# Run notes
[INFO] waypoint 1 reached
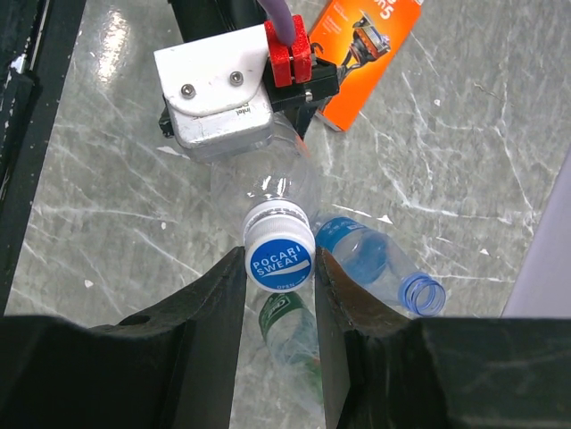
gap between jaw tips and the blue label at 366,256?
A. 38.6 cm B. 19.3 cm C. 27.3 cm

B

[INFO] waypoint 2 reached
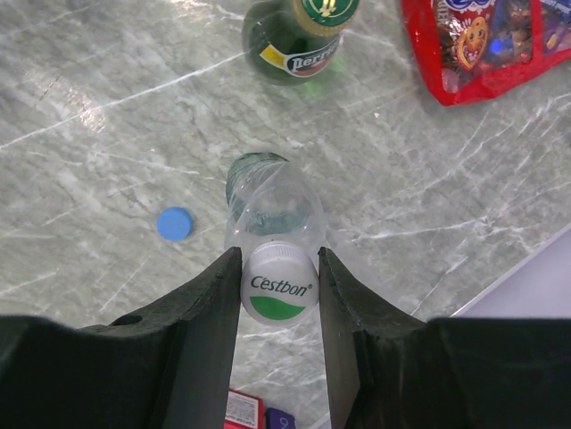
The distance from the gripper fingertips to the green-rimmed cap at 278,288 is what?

1.7 cm.

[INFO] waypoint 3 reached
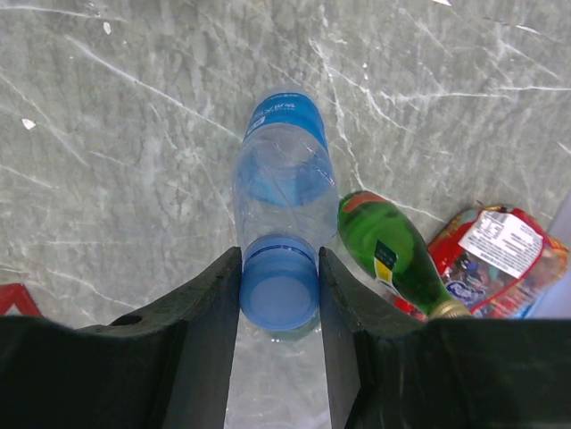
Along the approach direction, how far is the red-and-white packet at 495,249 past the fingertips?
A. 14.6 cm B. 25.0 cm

A

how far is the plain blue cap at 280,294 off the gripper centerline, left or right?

Right by 0.1 cm.

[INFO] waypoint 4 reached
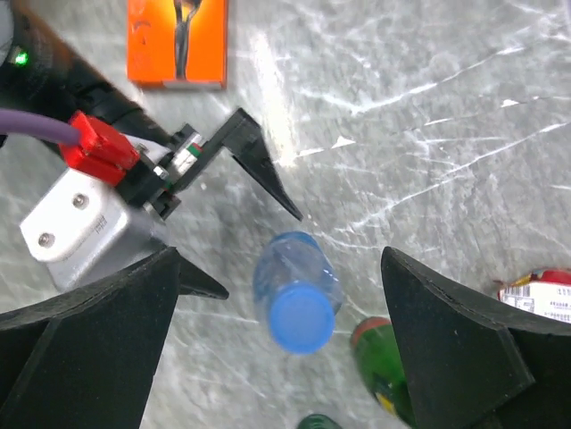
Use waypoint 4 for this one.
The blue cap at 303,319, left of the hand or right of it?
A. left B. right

B

